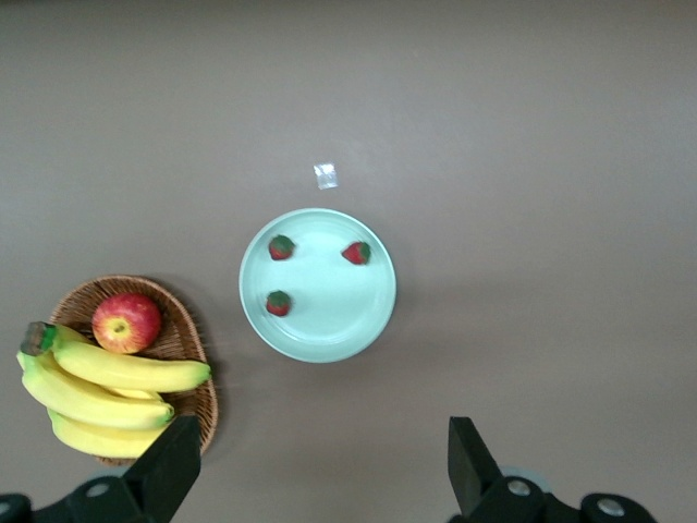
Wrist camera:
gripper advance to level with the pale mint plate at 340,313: 0.39 meters
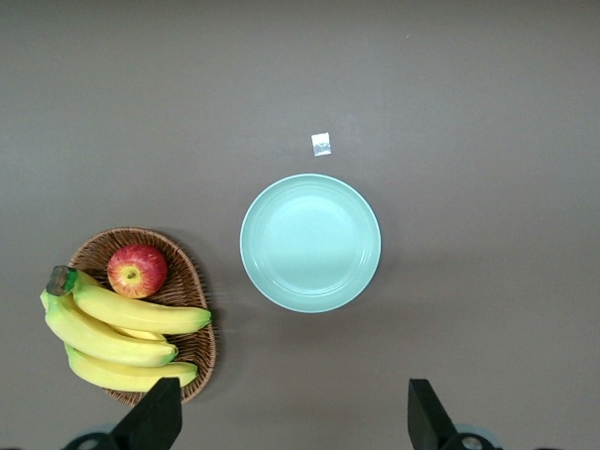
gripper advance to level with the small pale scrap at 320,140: 0.40 meters
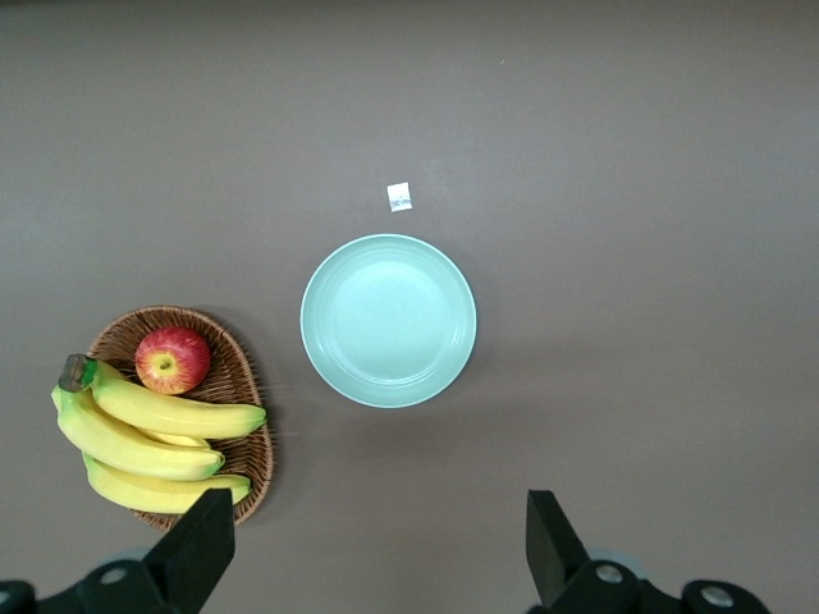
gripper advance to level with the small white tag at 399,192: 0.42 meters
